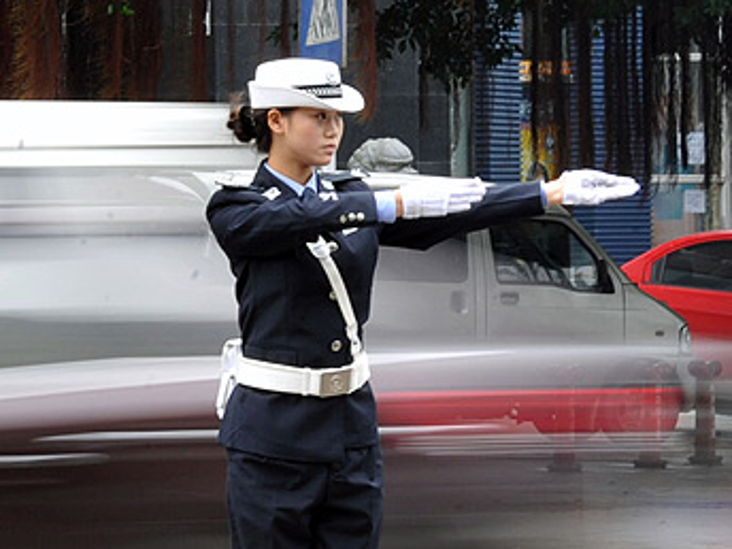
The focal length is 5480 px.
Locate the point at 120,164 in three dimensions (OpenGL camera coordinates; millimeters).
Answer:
(-651, 290, -14514)

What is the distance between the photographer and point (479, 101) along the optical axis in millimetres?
62227

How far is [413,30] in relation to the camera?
43.3m

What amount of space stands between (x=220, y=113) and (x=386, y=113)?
41568 mm

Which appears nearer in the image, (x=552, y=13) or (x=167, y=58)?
(x=167, y=58)

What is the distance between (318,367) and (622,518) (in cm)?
542

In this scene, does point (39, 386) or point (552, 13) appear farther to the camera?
point (552, 13)

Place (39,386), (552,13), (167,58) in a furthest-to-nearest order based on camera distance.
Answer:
1. (552,13)
2. (167,58)
3. (39,386)

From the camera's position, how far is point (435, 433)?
48.8ft

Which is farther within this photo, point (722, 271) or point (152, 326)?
point (722, 271)

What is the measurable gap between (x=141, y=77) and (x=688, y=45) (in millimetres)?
10183

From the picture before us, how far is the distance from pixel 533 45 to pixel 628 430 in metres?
25.7

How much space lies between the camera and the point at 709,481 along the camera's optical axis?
29.1 metres

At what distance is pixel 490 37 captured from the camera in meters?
43.9

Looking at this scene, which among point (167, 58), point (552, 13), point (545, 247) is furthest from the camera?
point (552, 13)

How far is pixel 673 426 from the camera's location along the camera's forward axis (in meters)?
18.9

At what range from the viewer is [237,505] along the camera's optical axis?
42.2 feet

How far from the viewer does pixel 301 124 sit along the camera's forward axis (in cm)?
1290

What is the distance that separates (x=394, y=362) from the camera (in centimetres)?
1507

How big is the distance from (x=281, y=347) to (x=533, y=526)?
7.97 ft

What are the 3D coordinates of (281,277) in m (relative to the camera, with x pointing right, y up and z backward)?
(-0.20, -0.01, -12.77)

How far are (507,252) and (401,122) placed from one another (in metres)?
29.3

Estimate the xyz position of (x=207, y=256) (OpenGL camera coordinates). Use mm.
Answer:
(-423, 48, -14608)
